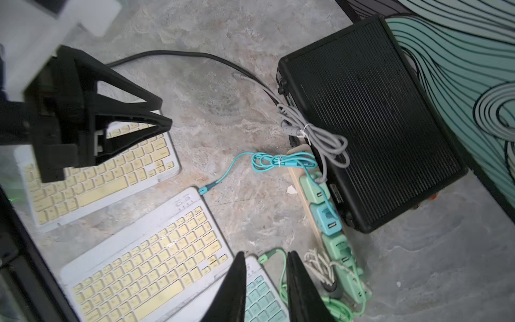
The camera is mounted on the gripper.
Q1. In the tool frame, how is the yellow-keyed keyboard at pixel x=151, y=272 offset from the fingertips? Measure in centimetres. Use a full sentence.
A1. The fingertips will meet the yellow-keyed keyboard at pixel x=151, y=272 after a gripper-frame move of 18.8 cm left, 20.5 cm down and 12.8 cm forward.

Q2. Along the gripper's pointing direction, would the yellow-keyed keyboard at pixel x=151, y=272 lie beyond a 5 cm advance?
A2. yes

